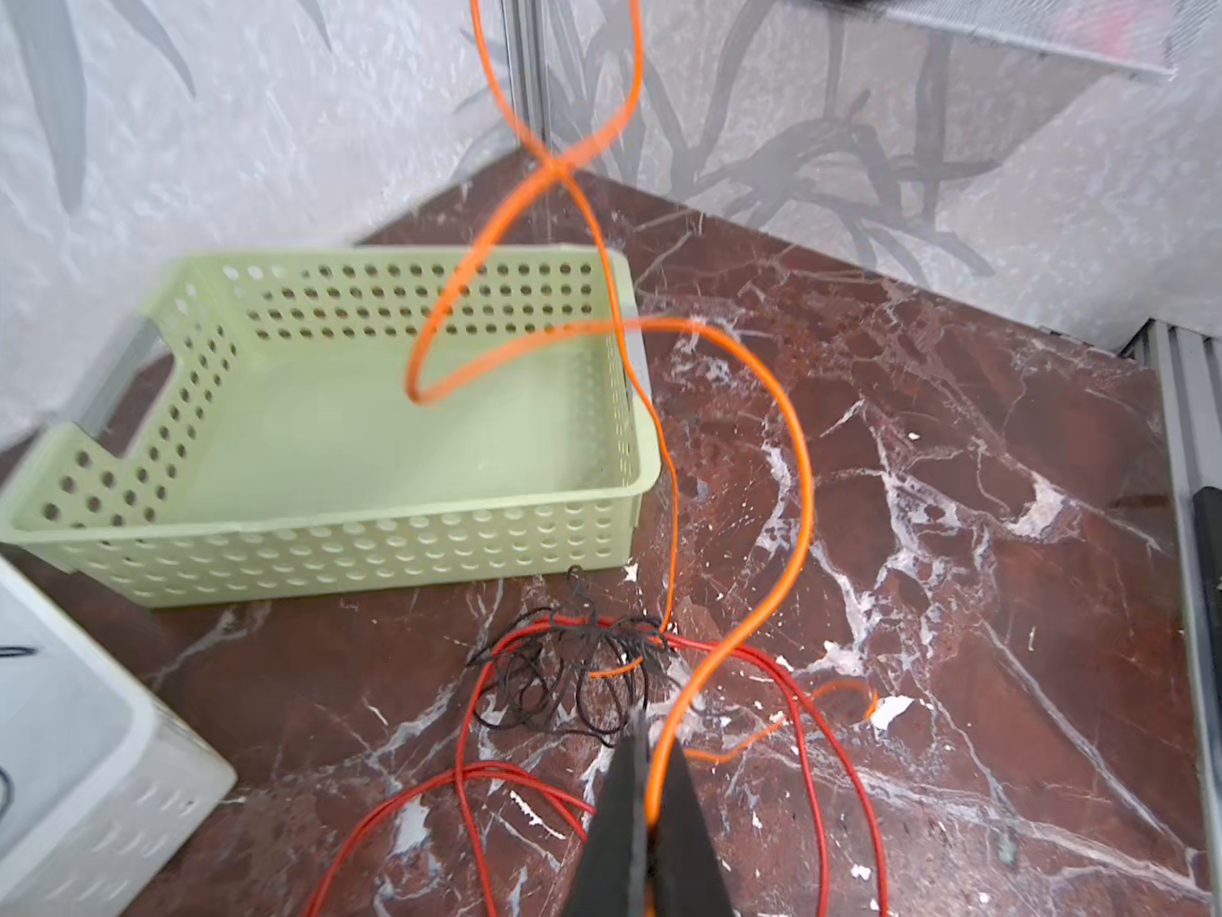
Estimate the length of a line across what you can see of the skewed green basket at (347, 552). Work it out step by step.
Physical size ≈ 22.2 cm
Edge pixels: (300, 250), (330, 593)
Apparent size = √((330 − 300)² + (593 − 250)²) = 344 px
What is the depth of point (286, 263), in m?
0.37
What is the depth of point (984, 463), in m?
0.41
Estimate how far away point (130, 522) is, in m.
0.29
